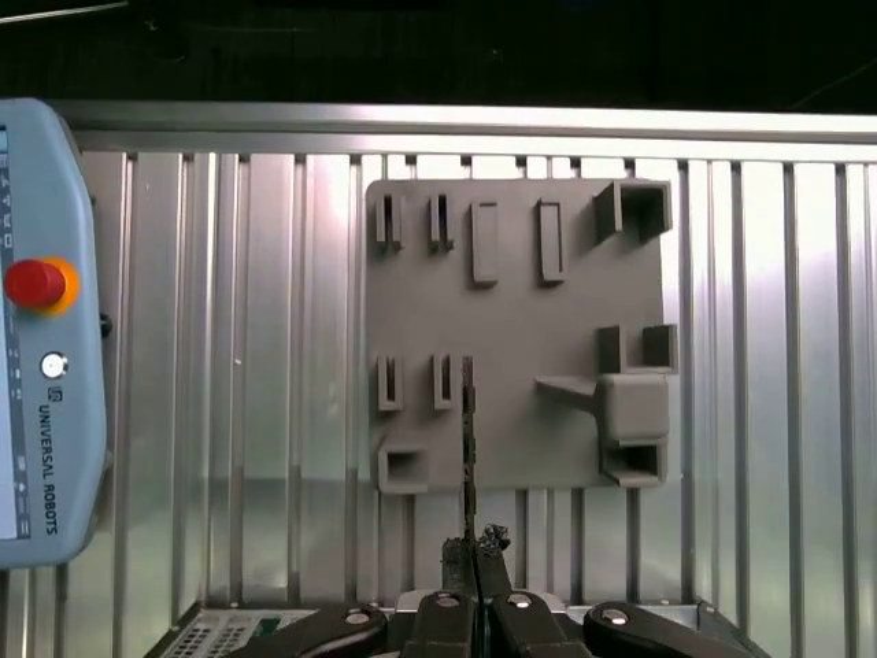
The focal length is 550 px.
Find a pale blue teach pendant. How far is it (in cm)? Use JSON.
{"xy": [48, 454], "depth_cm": 33.1}
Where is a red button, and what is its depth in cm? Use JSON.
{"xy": [34, 284], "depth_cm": 31.5}
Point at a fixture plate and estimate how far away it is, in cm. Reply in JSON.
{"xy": [535, 331], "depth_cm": 37.7}
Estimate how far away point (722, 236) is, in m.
0.39
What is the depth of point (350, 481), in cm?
37.7
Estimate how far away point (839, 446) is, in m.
0.39
